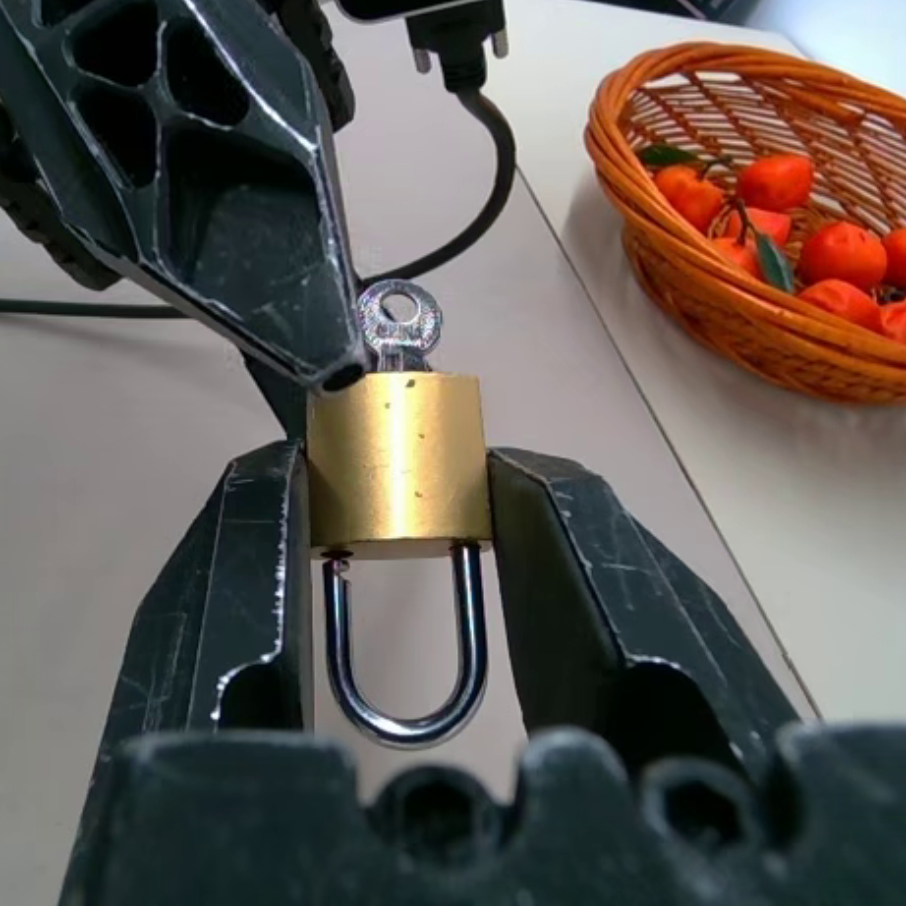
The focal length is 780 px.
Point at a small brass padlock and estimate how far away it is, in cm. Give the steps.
Pixel: (396, 443)
Opposite edges: (388, 281), (412, 744)
Size in pixels = √((412 - 388)² + (744 - 281)²) = 464 px
Actual size ≈ 5.6 cm
Distance from the camera = focal length × actual size / size in pixels = 780 × 5.6 / 464 = 9.4 cm
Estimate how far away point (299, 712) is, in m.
0.063
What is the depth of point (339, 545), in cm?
9.4
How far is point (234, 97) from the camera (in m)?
0.076
